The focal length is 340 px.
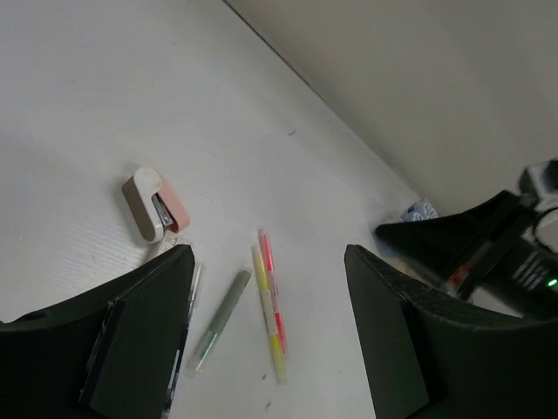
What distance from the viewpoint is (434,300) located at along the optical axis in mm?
83

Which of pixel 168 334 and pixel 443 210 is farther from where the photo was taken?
pixel 443 210

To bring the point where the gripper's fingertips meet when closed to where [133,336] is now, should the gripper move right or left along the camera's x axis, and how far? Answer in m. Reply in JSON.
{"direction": "left", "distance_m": 0.033}

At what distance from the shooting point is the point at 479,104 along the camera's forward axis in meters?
0.626

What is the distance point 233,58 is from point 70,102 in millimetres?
258

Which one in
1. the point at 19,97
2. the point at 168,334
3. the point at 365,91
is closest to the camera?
the point at 168,334

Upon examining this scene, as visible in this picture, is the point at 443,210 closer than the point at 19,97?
No

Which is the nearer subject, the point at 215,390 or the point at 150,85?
the point at 215,390

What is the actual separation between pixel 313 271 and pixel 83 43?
1.188 ft

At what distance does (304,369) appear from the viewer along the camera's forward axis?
1.281 ft

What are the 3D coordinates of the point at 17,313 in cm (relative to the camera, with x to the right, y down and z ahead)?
(-17.7, 6.6, 22.6)

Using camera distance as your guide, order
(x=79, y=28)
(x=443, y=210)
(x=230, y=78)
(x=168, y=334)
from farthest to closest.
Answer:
(x=443, y=210) > (x=230, y=78) > (x=79, y=28) > (x=168, y=334)

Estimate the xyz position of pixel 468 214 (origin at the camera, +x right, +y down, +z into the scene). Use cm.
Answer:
(16.3, 0.0, 29.6)

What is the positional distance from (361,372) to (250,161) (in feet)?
1.048

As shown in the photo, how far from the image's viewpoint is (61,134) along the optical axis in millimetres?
285

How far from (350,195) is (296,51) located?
26.9 cm

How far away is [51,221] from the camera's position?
258 millimetres

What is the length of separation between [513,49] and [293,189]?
0.421 meters

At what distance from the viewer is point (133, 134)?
0.333 m

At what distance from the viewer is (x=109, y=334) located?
0.076m

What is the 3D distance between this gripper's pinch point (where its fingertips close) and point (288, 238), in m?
0.296

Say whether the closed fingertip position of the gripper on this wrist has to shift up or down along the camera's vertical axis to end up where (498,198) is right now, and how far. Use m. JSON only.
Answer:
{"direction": "up", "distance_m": 0.030}

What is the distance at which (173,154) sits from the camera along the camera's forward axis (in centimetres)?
36.0

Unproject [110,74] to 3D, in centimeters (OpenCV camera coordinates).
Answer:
(-17.0, -13.9, 33.6)

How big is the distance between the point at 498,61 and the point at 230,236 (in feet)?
1.729

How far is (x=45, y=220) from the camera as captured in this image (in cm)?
25.6

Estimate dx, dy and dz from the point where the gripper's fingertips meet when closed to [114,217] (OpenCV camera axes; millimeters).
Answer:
(-138, -13, 144)
